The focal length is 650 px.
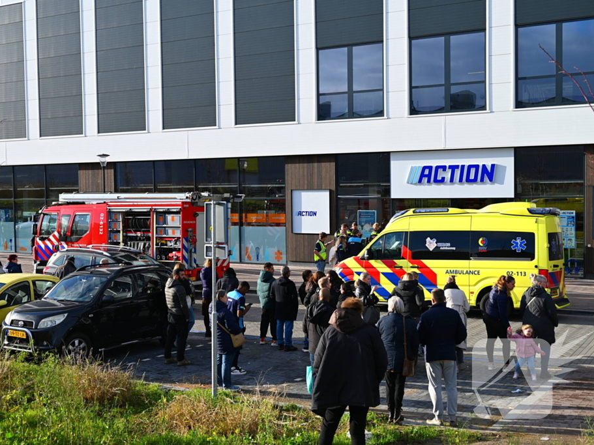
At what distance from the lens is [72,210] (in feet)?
71.7

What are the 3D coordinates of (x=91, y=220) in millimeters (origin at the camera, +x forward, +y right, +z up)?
(21076, -6690, 64)

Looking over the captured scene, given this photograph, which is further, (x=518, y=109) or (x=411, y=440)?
(x=518, y=109)

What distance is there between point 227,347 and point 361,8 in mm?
18475

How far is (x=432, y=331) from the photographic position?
8386mm

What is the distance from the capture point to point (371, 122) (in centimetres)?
2470

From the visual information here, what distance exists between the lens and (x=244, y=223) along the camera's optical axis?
27689 mm

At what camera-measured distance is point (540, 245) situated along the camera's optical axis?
14.8 m

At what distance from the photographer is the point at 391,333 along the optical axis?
8.41m

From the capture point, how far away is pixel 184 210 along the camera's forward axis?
19.4 m

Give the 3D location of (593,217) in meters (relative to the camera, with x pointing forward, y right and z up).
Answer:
(21.58, 9.78, 0.15)

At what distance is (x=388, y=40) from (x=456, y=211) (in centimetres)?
1056

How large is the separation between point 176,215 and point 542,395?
41.4 ft

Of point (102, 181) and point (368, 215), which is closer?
point (368, 215)

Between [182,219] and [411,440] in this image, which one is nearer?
[411,440]

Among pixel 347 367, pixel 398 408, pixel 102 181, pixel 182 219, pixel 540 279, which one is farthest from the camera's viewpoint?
pixel 102 181

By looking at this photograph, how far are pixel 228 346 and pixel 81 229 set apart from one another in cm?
1335

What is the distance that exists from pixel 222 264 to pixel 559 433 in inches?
500

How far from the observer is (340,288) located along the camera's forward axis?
1162 centimetres

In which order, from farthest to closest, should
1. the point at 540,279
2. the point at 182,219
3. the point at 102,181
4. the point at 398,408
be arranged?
the point at 102,181, the point at 182,219, the point at 540,279, the point at 398,408

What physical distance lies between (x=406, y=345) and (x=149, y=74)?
2355 cm

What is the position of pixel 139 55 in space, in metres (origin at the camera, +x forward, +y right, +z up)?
(29.17, -7.11, 7.54)

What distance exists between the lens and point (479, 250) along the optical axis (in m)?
15.5
